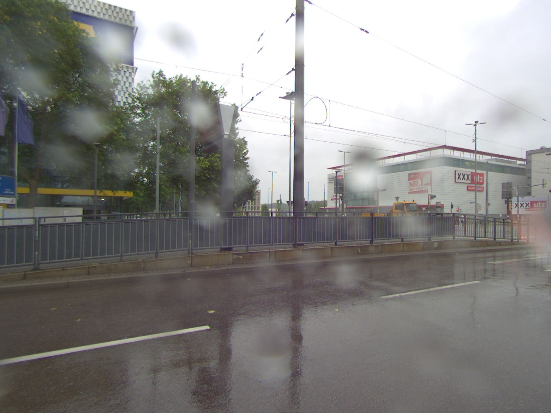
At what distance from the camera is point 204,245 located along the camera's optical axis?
8.01m

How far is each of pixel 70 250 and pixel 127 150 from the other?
92.6 ft

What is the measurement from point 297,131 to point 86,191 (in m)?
47.8

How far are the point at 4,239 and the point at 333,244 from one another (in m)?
7.37

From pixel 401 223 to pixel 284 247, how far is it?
15.5ft

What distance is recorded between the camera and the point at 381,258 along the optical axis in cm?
990

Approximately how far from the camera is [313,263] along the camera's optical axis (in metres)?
8.85

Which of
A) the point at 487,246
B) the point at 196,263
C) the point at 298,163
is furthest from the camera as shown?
the point at 487,246

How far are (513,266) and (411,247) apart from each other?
7.47 metres

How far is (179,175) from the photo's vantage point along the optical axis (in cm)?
4175

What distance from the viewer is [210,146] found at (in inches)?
369

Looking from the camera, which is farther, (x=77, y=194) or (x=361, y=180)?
(x=361, y=180)

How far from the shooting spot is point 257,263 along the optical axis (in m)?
8.35

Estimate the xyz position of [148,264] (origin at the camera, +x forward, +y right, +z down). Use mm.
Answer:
(7330, -2683, 1196)

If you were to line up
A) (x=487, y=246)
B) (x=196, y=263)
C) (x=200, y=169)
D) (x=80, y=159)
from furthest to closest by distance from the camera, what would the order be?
(x=200, y=169) → (x=80, y=159) → (x=487, y=246) → (x=196, y=263)

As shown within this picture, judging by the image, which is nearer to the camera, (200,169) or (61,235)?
(61,235)

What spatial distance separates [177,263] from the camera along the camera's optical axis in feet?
24.8

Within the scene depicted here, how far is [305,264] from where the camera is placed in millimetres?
8670

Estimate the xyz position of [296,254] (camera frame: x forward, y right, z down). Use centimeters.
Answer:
(909, 58, 124)

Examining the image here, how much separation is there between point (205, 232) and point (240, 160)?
32.9 m

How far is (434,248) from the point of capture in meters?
11.5

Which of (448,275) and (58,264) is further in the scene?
(448,275)

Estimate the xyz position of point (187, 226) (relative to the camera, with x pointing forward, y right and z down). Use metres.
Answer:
(7.91, -2.03, 0.46)
